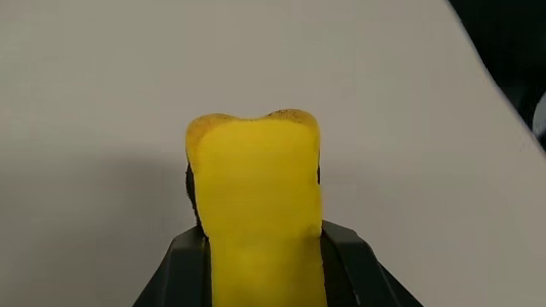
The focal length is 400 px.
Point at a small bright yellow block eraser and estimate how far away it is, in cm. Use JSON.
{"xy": [254, 167], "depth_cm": 8.9}
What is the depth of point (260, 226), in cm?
8.5
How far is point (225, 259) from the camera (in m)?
0.083
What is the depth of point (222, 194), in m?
0.088
